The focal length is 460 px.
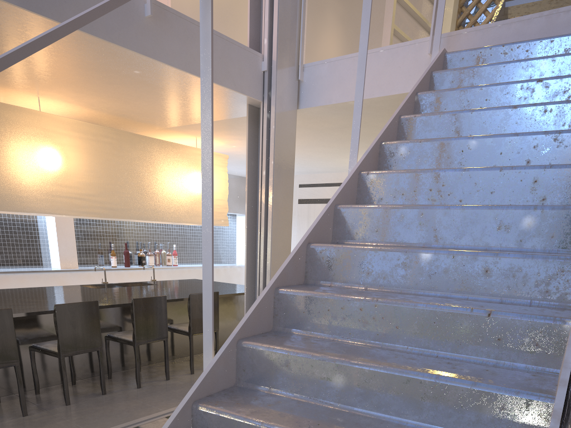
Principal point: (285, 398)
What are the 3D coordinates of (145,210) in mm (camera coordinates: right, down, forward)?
(-761, -1024, 2498)

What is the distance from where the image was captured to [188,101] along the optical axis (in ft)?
6.44

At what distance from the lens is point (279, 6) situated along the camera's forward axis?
5.84 feet

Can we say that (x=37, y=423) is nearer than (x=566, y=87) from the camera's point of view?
No

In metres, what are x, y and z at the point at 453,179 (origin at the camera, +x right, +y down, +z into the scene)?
(0.38, -0.49, 1.04)

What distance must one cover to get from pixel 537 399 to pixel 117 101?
2.19 metres

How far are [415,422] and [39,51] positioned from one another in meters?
1.71

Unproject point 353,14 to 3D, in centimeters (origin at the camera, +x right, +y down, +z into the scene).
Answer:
(50, -280, 334)

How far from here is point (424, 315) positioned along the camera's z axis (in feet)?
2.56

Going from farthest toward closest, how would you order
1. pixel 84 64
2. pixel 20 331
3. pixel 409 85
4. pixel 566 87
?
pixel 20 331, pixel 409 85, pixel 84 64, pixel 566 87

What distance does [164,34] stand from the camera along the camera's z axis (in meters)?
1.51

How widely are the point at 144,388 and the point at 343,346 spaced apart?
152 centimetres

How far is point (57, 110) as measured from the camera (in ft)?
7.27

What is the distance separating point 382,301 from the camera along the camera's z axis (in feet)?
2.67

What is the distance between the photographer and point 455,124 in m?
1.22

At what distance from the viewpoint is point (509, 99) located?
125cm

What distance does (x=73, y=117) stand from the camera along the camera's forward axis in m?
2.33

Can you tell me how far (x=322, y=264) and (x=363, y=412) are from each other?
0.39m

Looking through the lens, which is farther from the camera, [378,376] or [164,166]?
[164,166]

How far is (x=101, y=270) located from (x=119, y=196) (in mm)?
1119

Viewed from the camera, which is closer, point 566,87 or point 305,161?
point 566,87

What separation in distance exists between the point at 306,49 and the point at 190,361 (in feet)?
7.60

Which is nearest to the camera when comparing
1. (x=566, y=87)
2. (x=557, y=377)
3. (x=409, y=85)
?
(x=557, y=377)
